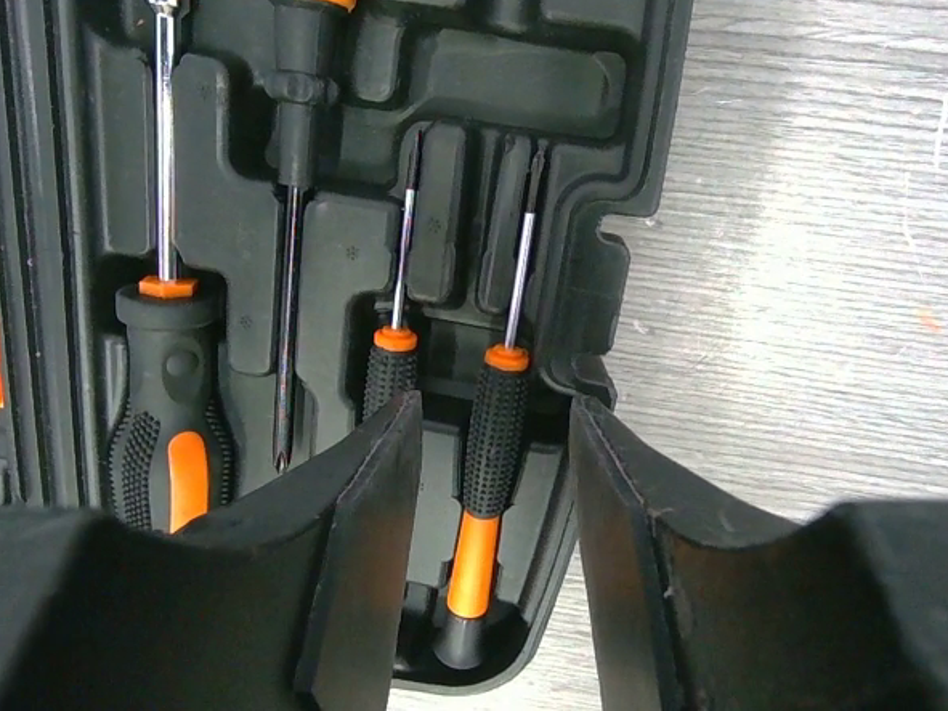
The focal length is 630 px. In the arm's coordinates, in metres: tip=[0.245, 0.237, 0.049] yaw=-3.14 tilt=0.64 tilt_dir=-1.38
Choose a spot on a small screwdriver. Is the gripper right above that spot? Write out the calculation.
Small screwdriver: pixel (491, 461)
Spot straight below the gripper: (499, 394)
Gap right in the picture ~ -0.003 m
Gap up in the picture ~ -0.019 m
Picture right, in the arm's axes = (cos(yaw), sin(yaw)) = (cos(-3.14), sin(-3.14)) = (-1.000, -0.002)
Picture up, in the arm's axes = (-sin(yaw), cos(yaw)) = (0.002, -1.000)
Move = gap right * picture right + gap up * picture up = -0.003 * (-1.000, -0.002) + (-0.019) * (0.002, -1.000) = (0.003, 0.019) m
New position = tip + move = (0.245, 0.237) + (0.003, 0.019) = (0.248, 0.256) m
Distance to move = sqrt(0.003**2 + 0.019**2) = 0.019 m
Lined up (within 0.02 m)? 0.019 < 0.02, so yes
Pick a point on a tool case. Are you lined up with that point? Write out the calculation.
Tool case: pixel (496, 48)
Spot straight below the gripper: (499, 394)
Gap right in the picture ~ -0.003 m
Gap up in the picture ~ 0.083 m
Picture right, in the arm's axes = (cos(yaw), sin(yaw)) = (cos(-3.14), sin(-3.14)) = (-1.000, -0.002)
Picture up, in the arm's axes = (-sin(yaw), cos(yaw)) = (0.002, -1.000)
Move = gap right * picture right + gap up * picture up = -0.003 * (-1.000, -0.002) + 0.083 * (0.002, -1.000) = (0.003, -0.083) m
New position = tip + move = (0.245, 0.237) + (0.003, -0.083) = (0.248, 0.154) m
Distance to move = sqrt(0.003**2 + (-0.083)**2) = 0.083 m
Lined up (within 0.02 m)? 0.083 >= 0.02, so no
